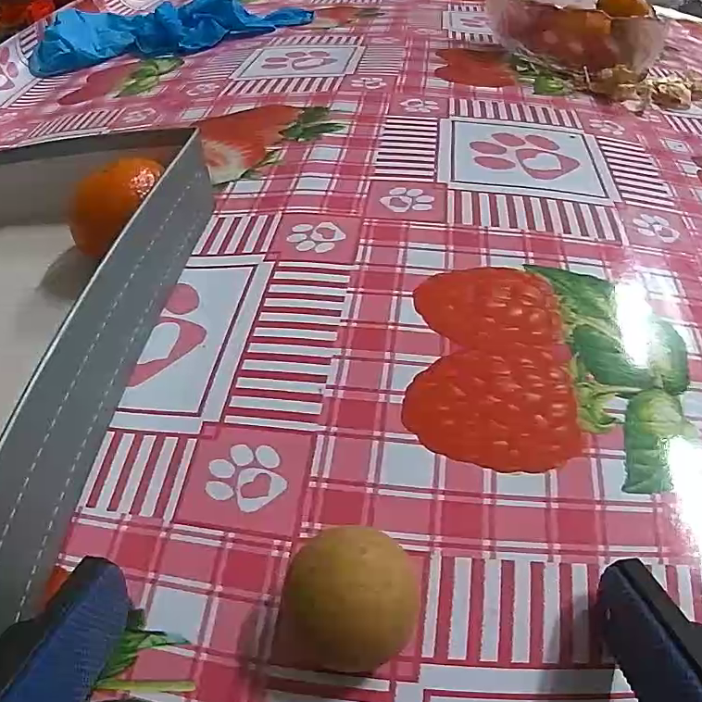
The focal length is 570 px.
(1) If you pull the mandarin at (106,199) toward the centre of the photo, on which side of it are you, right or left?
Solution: Right.
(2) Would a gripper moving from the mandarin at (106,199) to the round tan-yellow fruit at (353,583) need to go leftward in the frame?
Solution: No.
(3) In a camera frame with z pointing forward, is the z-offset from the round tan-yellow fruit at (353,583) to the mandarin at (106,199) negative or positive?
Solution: Positive.
